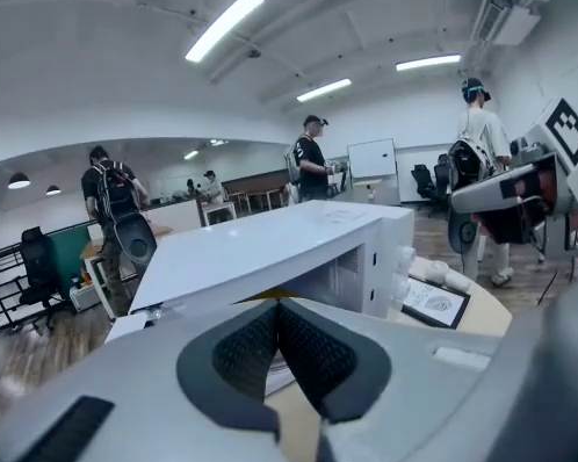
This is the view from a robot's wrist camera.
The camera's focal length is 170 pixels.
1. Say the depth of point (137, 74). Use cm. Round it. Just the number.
159
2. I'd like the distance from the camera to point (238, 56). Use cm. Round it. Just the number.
214
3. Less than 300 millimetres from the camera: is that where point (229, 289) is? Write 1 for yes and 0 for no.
1
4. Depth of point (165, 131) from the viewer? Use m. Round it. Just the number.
2.27
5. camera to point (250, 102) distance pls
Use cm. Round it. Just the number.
367
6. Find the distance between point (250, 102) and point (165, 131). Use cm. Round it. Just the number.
241
